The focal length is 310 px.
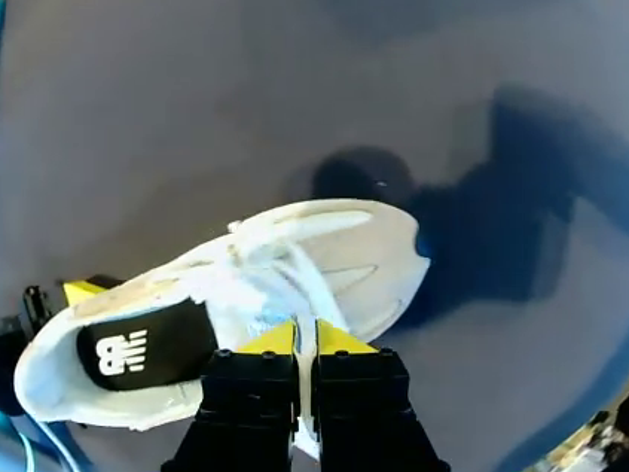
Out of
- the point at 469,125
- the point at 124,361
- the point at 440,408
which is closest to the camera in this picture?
the point at 124,361

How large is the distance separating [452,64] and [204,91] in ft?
0.652

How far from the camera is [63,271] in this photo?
228 millimetres

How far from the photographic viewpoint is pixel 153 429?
0.791 ft

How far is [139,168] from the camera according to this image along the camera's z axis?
218mm

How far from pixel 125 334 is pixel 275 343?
151 mm

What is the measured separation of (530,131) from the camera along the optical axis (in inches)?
8.23

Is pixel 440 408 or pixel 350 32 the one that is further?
pixel 440 408

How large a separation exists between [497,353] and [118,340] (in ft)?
0.994

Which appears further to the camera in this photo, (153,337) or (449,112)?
(449,112)

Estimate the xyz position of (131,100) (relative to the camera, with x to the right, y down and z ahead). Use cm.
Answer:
(-15.4, -11.0, 21.3)

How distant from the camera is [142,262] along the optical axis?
22.5 centimetres

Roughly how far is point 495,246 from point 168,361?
0.258 metres

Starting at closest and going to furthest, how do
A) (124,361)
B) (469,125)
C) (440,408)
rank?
1. (124,361)
2. (469,125)
3. (440,408)

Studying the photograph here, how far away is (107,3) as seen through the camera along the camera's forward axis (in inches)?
7.97

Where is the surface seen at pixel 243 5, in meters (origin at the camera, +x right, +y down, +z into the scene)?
(-0.059, -0.190, 0.204)

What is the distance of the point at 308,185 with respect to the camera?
21.7 cm

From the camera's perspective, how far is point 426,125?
0.211m

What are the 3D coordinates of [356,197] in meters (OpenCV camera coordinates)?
(0.029, -0.027, 0.217)

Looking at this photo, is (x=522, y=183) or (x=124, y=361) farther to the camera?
(x=522, y=183)

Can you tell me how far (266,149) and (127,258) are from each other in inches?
5.73

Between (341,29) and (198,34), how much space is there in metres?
0.118

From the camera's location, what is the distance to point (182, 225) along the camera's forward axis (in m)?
0.221
